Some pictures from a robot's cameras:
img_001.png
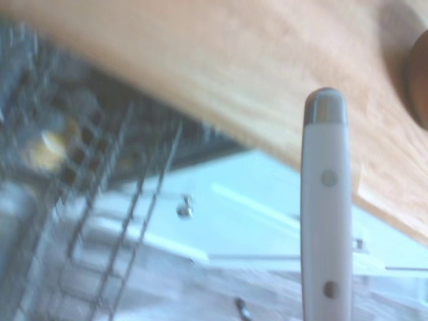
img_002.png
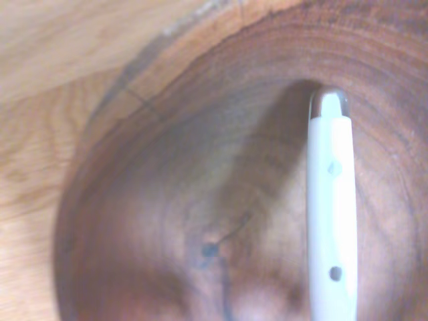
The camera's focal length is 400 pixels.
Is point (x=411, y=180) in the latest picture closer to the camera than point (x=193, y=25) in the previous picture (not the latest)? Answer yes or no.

Yes

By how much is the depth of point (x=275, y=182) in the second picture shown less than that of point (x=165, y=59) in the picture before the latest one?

17.0 cm

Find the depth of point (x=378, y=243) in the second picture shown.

16.4 cm

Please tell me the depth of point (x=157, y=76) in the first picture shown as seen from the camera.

33.3 cm

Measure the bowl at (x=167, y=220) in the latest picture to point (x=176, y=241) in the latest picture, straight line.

1.0 cm

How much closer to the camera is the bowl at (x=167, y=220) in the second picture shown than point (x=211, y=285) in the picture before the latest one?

135.9 cm

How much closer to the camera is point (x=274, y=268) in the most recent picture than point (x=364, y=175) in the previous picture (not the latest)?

29.3 cm

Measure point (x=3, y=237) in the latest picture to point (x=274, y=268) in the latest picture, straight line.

12.9 cm

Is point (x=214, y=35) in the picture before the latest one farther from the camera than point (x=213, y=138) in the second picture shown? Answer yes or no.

Yes

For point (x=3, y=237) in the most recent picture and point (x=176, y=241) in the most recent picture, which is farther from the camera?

Point (x=3, y=237) in the most recent picture

